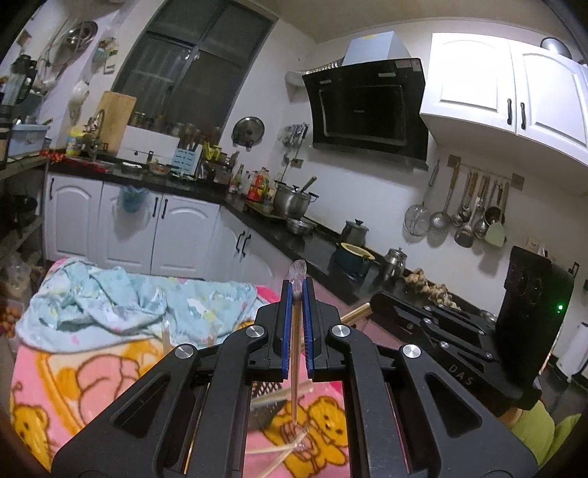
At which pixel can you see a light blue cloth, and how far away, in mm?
[121,302], 395 mm

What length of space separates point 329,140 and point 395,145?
0.523 metres

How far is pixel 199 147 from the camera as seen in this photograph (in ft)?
5.627

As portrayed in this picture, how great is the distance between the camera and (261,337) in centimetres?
7.4

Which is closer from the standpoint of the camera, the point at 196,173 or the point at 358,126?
the point at 358,126

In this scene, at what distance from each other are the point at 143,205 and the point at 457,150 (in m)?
1.789

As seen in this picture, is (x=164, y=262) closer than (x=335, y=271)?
No

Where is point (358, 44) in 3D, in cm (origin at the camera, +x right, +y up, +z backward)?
(41.6, 121.4, -102.7)

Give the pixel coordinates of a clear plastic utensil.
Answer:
(296, 353)

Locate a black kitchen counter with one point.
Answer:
[312, 243]

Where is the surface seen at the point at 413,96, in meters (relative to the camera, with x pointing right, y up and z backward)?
(0.575, 0.660, -0.827)

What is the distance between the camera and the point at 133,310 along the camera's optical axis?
39.2cm

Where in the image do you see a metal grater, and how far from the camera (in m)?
(266,408), 0.266 m

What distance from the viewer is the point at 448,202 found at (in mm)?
912

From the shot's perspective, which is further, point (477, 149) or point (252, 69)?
point (252, 69)

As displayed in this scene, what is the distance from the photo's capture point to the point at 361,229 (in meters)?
1.175

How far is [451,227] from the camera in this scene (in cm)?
89.9

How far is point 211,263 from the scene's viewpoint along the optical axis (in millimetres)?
1499

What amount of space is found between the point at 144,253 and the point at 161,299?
3.352 feet

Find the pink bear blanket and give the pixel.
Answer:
(88, 379)

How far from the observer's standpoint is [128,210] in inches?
41.78

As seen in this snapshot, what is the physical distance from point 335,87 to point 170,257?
5.111 feet
